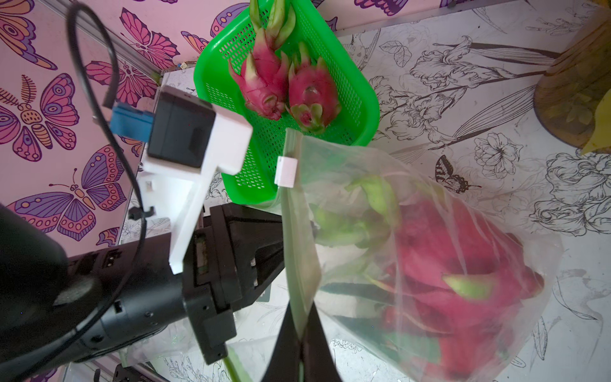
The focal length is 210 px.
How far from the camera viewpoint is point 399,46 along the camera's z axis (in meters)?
0.40

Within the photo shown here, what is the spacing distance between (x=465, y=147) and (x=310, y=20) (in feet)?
1.05

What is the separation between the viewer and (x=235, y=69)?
49.9cm

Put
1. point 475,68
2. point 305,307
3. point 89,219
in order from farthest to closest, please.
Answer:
1. point 89,219
2. point 475,68
3. point 305,307

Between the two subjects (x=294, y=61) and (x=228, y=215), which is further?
(x=294, y=61)

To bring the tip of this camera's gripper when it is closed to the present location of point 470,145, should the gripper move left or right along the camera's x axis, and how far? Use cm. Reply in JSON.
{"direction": "right", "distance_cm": 25.8}

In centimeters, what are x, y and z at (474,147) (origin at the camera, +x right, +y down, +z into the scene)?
(26.2, -5.6, 32.2)

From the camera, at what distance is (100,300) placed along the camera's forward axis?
0.12 m

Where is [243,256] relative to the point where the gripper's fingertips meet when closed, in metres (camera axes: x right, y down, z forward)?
(-0.039, -0.008, 0.048)

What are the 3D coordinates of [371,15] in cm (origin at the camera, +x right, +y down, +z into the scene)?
(14.6, -32.8, 43.8)

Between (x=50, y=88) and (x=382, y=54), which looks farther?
(x=50, y=88)

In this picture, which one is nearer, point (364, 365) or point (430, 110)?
point (364, 365)

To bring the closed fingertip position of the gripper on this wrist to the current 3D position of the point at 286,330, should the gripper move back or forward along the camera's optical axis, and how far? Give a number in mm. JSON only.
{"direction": "back", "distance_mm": 22}

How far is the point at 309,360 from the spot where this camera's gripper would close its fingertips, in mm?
33

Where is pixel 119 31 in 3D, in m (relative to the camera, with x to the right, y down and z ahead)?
(-0.494, -0.400, 0.585)

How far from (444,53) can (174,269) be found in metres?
0.48

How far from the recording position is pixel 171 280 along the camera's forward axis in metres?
0.13

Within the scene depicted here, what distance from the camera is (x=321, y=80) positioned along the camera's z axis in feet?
1.11

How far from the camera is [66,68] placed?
1.758 feet

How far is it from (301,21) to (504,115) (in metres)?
0.37

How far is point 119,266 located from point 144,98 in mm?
772

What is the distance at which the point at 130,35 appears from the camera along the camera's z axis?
1.944ft

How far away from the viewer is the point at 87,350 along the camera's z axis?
12.0cm

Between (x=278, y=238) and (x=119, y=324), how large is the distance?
0.10 meters

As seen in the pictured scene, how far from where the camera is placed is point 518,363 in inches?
10.21

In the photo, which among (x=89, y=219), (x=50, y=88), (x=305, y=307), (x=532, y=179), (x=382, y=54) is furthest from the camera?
(x=89, y=219)

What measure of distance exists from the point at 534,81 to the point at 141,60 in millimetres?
938
